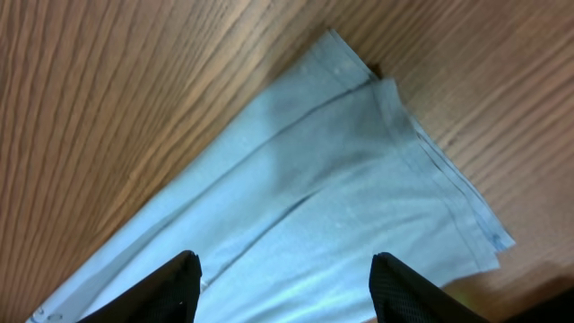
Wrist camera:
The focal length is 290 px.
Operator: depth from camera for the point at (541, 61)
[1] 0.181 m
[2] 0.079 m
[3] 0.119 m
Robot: 1
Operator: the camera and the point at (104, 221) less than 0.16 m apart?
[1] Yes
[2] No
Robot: 2
